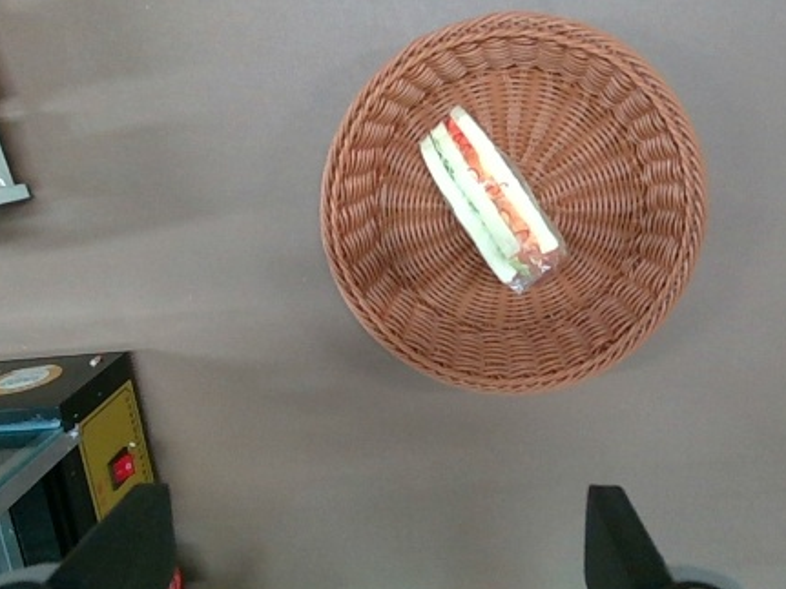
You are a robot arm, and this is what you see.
Would it be wrong to call the round reddish-brown basket at (376,279) the smaller one compared with the sandwich?
Answer:
Yes
If a sorter got both items wrong, which would it have put in the 'small' bin: the round reddish-brown basket at (376,279) or the sandwich?
Answer:
The round reddish-brown basket
